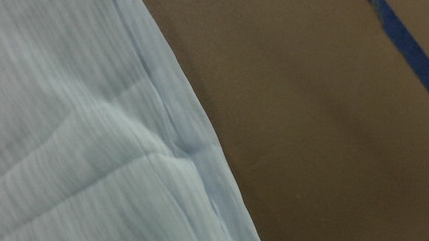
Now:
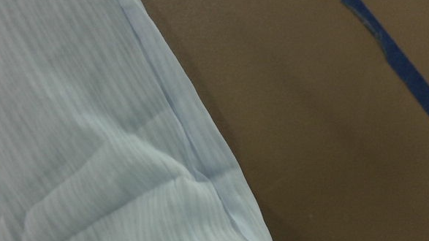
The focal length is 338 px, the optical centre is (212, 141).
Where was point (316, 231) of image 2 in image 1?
[303, 213]
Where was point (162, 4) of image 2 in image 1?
out of view
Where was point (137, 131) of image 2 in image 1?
[110, 102]
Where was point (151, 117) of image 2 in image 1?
[127, 87]
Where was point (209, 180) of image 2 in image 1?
[189, 156]
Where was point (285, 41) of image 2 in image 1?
[274, 7]
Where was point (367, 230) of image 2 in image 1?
[359, 212]
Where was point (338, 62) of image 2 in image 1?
[332, 31]
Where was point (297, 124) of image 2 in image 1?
[286, 97]
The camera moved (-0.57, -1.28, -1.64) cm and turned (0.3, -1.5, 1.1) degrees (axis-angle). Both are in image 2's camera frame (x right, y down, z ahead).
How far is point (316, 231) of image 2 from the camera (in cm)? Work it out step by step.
In image 1: (303, 213)
Lens distortion: small
Without the rotation = (303, 213) rotated by (-0.3, 1.5, -1.1) degrees = (314, 214)
Disparity in y = 214 − 231 = -17 px
Pixels from centre = 214 − 141 = 73 px
Depth = (focal length × move down − pixels from centre × move ahead) ÷ disparity = (338 × (-1.28) − 73 × (-1.64)) ÷ (-17) = (-432.64 − (-119.72)) ÷ (-17) = -312.92 ÷ (-17) = 18.4 cm
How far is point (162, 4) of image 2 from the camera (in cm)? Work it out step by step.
In image 1: out of view, so can't triangulate
Estimated depth ≈ 19.8 cm
